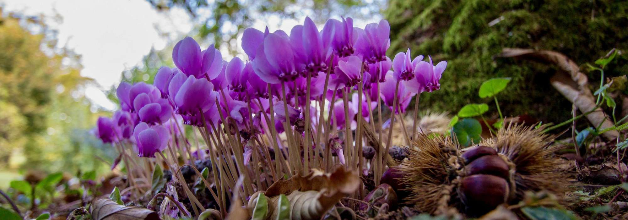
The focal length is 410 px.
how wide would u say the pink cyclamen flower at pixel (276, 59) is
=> 22 mm.
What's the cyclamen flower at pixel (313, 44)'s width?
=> 20 mm.
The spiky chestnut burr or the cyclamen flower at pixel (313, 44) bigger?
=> The spiky chestnut burr.
